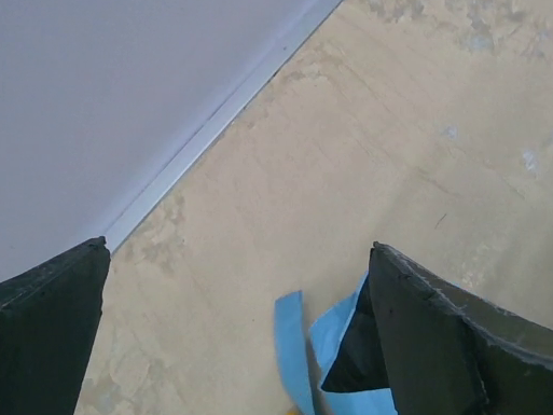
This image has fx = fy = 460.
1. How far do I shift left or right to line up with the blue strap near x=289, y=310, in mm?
Just about 29 mm right.
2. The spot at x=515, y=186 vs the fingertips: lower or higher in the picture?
In the picture, the spot at x=515, y=186 appears higher than the fingertips.
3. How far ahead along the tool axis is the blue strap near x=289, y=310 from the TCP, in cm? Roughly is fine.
Still 9 cm.
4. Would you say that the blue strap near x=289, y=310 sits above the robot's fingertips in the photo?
No.
